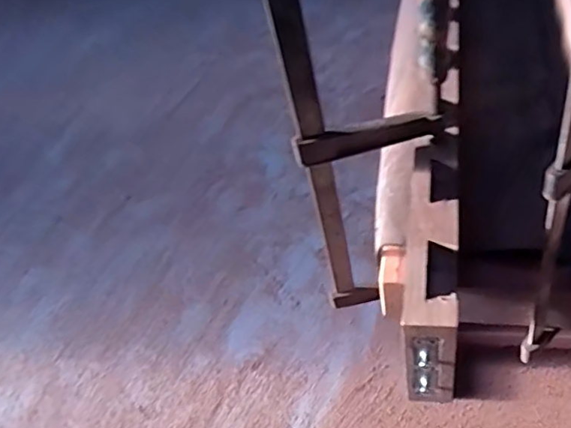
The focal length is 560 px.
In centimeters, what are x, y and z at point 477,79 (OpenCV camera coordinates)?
(33.0, -23.2, 92.9)

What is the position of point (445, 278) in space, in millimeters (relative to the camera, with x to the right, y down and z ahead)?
(152, 61, 510)

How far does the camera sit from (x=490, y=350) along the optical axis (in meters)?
1.348

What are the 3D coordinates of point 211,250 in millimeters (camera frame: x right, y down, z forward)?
(-220, 118, 1813)

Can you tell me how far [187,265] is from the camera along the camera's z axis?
1.788m

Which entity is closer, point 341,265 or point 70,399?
point 341,265

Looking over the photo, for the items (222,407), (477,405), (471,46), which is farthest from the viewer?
(222,407)

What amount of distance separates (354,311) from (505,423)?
0.491m

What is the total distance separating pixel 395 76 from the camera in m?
1.036

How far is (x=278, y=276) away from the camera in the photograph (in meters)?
1.693

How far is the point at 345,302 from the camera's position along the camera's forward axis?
2.651 ft

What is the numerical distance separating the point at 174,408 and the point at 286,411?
0.286 meters

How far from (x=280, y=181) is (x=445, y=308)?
5.023 feet

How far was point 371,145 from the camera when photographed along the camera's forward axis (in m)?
0.606

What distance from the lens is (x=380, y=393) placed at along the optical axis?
137.1 cm

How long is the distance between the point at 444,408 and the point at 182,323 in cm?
76.9

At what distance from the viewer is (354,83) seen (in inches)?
85.37

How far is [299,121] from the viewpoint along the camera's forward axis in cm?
57.3

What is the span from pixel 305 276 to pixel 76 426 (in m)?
0.691

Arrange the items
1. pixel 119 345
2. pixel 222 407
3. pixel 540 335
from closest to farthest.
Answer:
1. pixel 540 335
2. pixel 222 407
3. pixel 119 345

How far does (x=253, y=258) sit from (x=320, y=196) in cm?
112.4

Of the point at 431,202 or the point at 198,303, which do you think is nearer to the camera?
the point at 431,202
